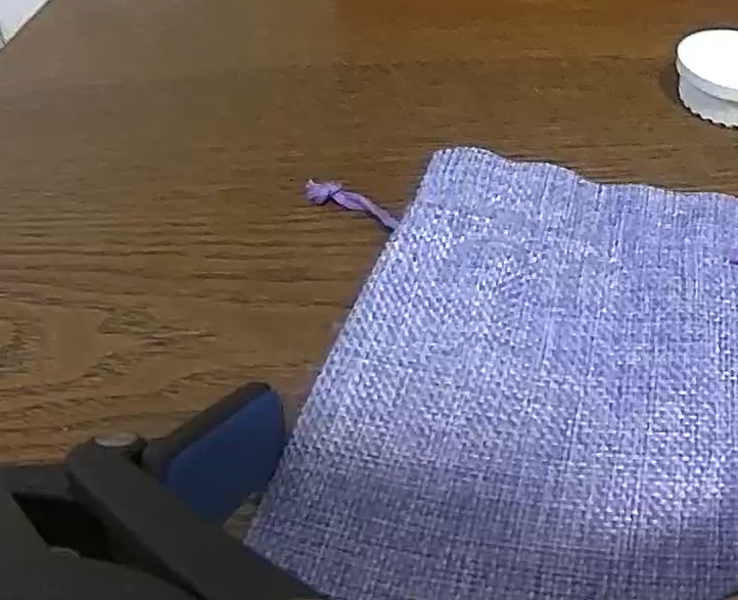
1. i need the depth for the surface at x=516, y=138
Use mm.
221 mm
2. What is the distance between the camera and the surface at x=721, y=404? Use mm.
142 mm
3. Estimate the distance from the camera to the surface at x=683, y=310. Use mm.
161 mm
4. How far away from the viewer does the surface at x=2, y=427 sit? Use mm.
172 mm
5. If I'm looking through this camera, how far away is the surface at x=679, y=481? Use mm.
132 mm
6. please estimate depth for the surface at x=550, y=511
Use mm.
134 mm
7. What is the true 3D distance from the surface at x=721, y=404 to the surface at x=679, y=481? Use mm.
21 mm
